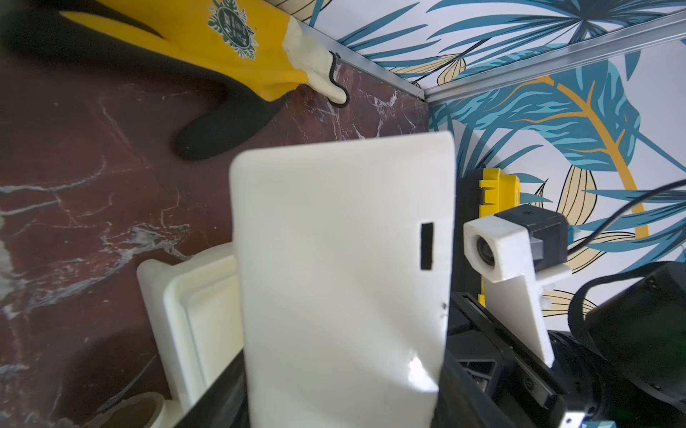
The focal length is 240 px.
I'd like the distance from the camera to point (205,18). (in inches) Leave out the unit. 6.7
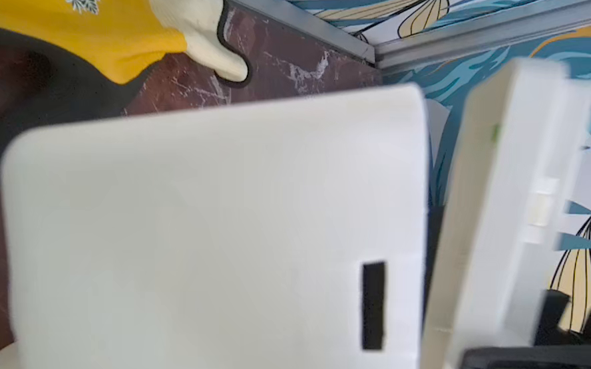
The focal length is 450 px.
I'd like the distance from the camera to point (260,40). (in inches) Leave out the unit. 15.4
